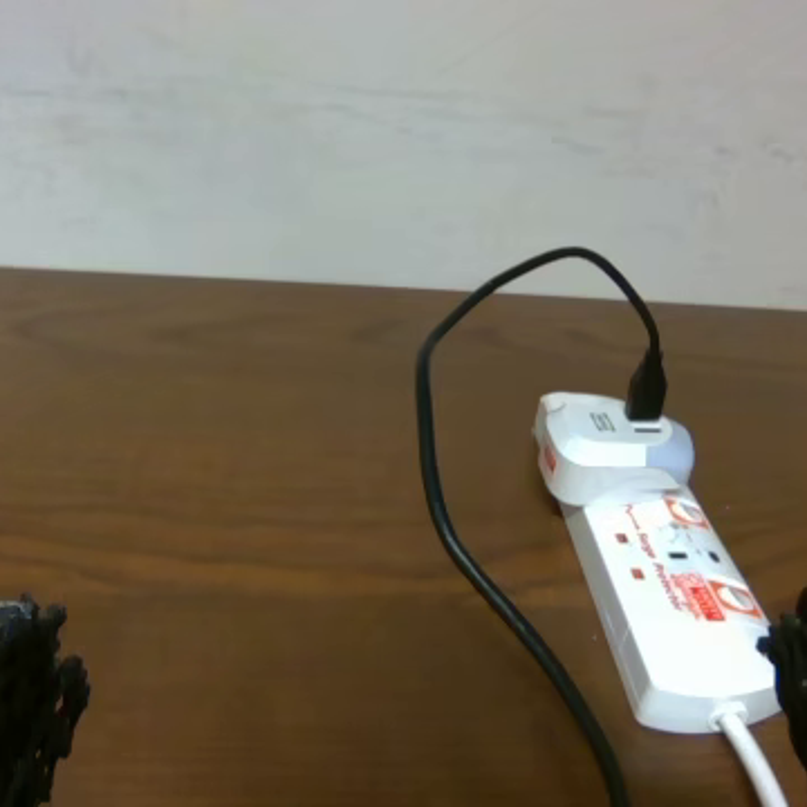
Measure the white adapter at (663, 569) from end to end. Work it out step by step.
Real span ≈ 15.6 cm
Edge pixels: (596, 397), (725, 729)
Span in the image = √((725 - 596)² + (729 - 397)²) = 356 px
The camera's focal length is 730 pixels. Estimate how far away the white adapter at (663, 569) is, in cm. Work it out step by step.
Distance = focal length · real span / span in the image = 730 · 15.6 / 356 = 32.0 cm
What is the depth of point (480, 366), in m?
0.508
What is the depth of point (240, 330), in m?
0.534
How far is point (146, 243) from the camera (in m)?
0.595
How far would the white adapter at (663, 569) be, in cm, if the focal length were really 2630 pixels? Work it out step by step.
Distance = focal length · real span / span in the image = 2630 · 15.6 / 356 = 115.2 cm
